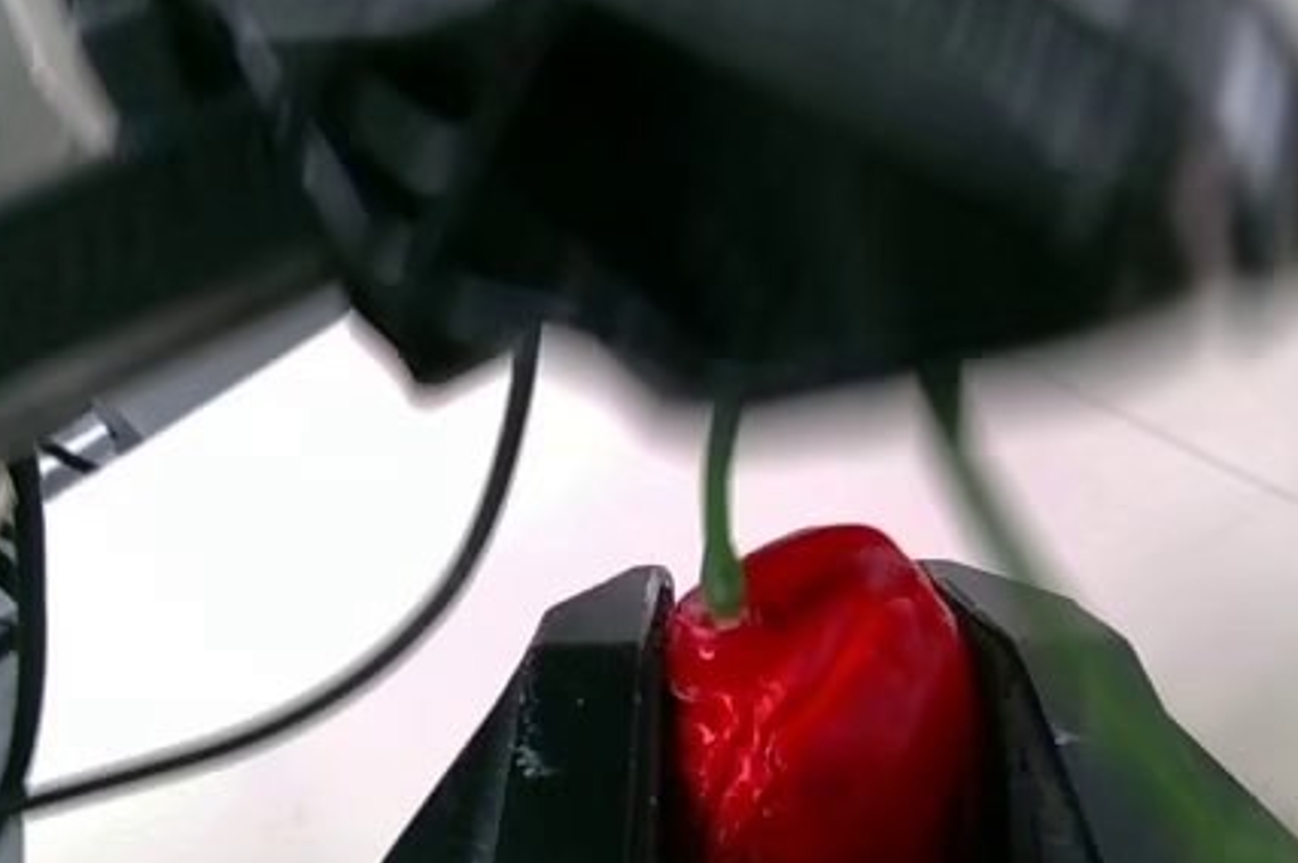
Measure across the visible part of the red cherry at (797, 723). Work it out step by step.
Actual size ≈ 1.9 cm
Edge pixels: (673, 723), (983, 723)
Apparent size = 983 - 673 = 310 px
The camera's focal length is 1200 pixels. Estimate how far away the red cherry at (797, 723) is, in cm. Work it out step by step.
Distance = focal length × actual size / apparent size = 1200 × 1.9 / 310 = 7.4 cm
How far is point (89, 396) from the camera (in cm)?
9.7
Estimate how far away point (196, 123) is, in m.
0.094
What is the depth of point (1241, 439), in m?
0.344
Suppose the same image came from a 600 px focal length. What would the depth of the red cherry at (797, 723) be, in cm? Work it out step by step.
Distance = focal length × actual size / apparent size = 600 × 1.9 / 310 = 3.7 cm
